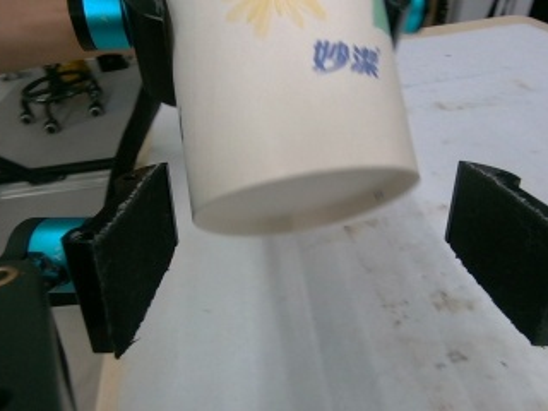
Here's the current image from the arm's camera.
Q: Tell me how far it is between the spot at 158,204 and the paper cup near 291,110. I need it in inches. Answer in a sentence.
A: From the spot at 158,204 to the paper cup near 291,110 it is 2 in.
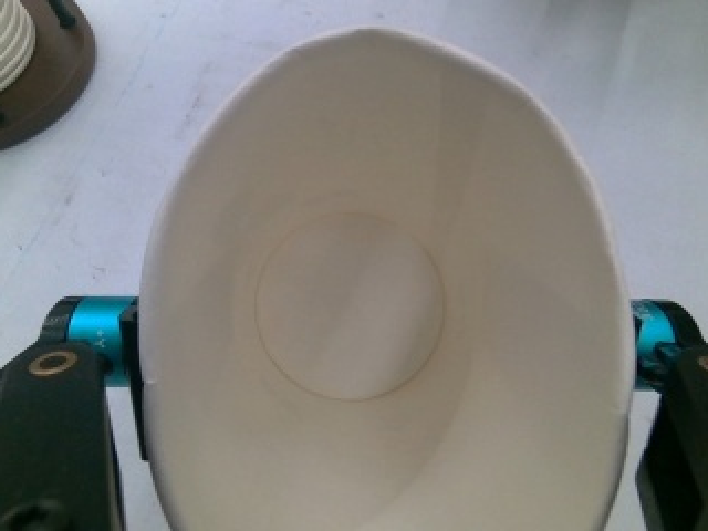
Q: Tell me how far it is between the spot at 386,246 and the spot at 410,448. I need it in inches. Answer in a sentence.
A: From the spot at 386,246 to the spot at 410,448 it is 2 in.
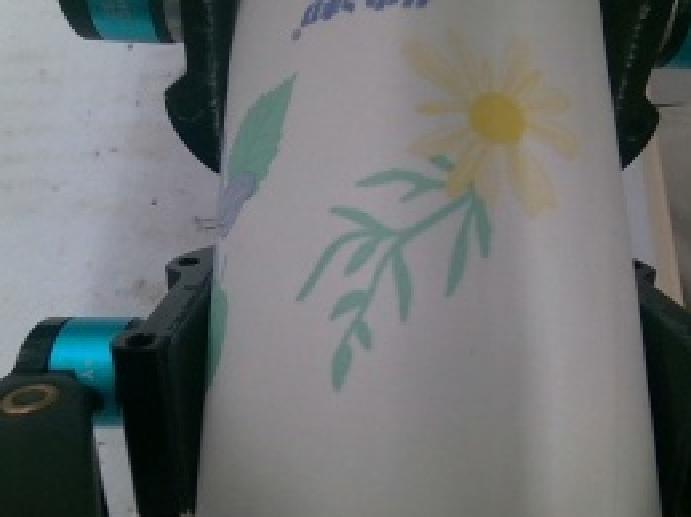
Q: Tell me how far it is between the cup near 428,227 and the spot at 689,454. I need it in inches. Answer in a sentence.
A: From the cup near 428,227 to the spot at 689,454 it is 2 in.
